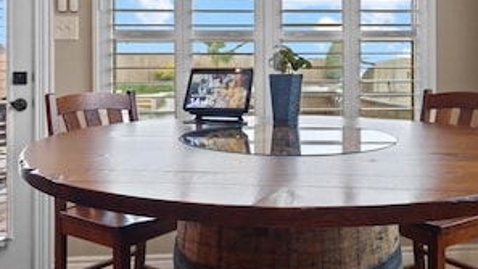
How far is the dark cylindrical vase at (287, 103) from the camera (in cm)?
187.8
